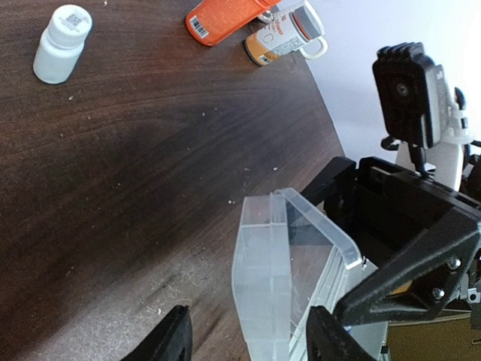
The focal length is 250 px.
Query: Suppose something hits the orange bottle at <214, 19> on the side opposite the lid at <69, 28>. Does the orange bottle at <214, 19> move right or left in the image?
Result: Left
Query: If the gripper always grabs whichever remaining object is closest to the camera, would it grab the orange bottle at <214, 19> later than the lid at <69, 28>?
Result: Yes
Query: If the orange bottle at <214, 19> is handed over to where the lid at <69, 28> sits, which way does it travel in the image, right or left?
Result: Left
